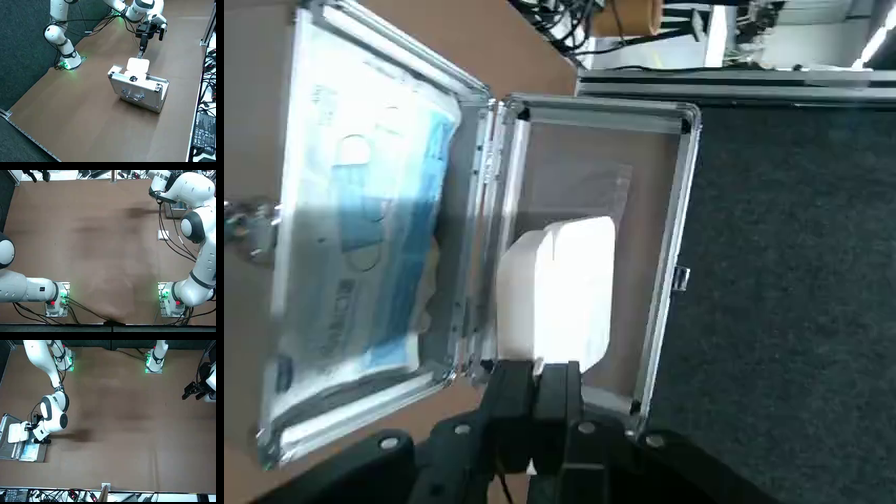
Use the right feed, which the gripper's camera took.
In this picture, how far from the camera is the blue-and-white packet at x=366, y=210? Use a full sentence. Answer: Along the camera's viewing axis, the blue-and-white packet at x=366, y=210 is 26.9 cm out.
What's the distance from my viewpoint to point x=639, y=449? Use a full sentence. Answer: From the viewpoint of this photo, point x=639, y=449 is 9.6 cm away.
Estimate the camera's range to point x=742, y=162. Use a full sentence. Answer: Point x=742, y=162 sits 73.5 cm from the camera.
Quick sanity check: point x=596, y=400 more than 53 cm out from the camera? Yes or no? Answer: No.
I need to know: is point x=427, y=174 over 70 cm from the camera? Yes or no? Answer: No.
